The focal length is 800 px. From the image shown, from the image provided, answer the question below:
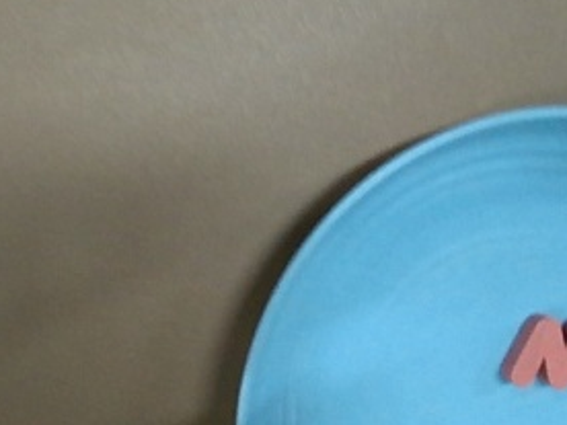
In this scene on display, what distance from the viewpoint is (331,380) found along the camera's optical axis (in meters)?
0.256

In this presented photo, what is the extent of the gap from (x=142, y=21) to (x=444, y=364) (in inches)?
5.75

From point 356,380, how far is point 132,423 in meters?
0.073

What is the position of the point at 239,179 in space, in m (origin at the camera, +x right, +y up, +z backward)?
(-0.014, 0.010, -0.250)

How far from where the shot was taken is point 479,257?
0.260 metres

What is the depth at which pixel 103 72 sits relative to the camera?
0.785ft

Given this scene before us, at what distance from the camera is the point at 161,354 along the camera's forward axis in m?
0.252

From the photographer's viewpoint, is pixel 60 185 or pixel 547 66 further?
pixel 547 66

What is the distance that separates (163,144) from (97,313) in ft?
0.185

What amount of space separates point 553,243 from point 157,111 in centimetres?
13.6

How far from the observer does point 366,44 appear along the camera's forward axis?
25.1 cm

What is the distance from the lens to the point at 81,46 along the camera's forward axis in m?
0.237

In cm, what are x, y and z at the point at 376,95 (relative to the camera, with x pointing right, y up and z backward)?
(3.0, 3.7, -25.4)

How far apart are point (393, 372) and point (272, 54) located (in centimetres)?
11.0

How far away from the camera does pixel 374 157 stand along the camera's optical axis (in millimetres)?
256

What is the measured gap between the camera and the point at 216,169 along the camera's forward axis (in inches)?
9.77

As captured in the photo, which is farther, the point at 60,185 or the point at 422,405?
the point at 422,405

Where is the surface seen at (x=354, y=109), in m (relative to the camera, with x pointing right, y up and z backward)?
(0.022, 0.033, -0.253)

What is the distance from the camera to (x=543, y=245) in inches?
10.36

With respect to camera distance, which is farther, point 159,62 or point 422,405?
point 422,405

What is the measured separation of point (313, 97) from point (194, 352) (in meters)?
0.089
